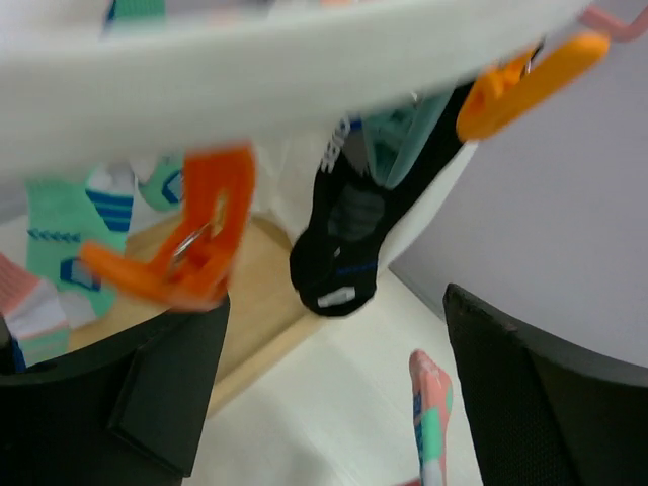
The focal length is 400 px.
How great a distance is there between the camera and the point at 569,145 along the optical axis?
1.377 feet

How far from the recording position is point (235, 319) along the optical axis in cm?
52.4

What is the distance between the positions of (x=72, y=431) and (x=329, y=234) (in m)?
0.264

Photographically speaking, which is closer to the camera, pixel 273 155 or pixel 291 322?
pixel 273 155

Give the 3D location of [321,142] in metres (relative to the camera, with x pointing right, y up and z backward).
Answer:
(-0.009, 0.122, -0.476)

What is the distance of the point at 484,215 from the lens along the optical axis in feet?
1.738

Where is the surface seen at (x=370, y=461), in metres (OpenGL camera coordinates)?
(0.049, -0.259, -0.468)

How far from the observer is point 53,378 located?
64 millimetres

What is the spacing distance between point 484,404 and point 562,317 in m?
0.490

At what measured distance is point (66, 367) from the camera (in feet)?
0.244

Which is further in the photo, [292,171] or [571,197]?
[292,171]

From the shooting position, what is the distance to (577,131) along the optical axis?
408 mm

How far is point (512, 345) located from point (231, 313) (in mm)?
475

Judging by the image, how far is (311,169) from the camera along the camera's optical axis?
0.508 metres

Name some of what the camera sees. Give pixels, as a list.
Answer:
- orange peg (192, 253)
- hanger (304, 71)

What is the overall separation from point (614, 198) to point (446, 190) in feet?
0.573

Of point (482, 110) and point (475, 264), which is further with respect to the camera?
point (475, 264)

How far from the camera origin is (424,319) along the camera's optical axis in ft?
1.992
